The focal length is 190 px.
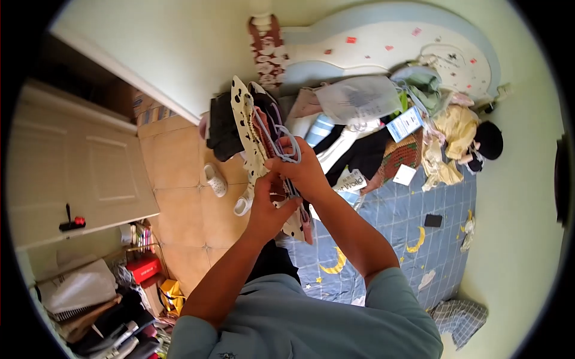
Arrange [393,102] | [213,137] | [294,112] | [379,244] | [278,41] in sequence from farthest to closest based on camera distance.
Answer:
[213,137] > [294,112] > [393,102] > [278,41] > [379,244]

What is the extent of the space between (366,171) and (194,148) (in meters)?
1.295

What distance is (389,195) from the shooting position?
0.874m

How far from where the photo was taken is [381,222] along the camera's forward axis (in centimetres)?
88.0

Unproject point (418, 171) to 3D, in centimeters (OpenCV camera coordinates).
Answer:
(75.7, -5.3, 86.6)

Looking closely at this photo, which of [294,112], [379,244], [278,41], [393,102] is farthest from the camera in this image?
[294,112]

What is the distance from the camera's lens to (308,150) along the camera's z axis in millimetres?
350

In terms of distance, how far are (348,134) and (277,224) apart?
0.489 metres

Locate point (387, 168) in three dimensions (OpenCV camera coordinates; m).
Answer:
(0.458, -0.059, 0.756)

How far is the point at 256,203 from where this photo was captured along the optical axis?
14.04 inches

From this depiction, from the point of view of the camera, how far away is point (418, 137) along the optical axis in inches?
29.34

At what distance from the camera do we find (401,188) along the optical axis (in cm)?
87.4

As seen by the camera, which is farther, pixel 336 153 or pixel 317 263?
pixel 317 263

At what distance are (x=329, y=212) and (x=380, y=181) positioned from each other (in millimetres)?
568

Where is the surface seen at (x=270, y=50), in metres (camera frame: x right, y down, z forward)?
(-0.053, -0.409, 0.469)

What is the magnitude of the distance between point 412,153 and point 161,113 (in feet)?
6.503

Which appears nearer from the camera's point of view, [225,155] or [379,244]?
[379,244]

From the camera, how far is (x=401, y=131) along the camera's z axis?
0.701 metres

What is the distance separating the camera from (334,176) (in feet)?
2.540

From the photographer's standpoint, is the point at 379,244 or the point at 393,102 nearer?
the point at 379,244

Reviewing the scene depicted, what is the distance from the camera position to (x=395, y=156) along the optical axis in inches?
29.78

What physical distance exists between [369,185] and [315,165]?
1.776 feet

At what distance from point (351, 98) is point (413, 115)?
30.2 centimetres
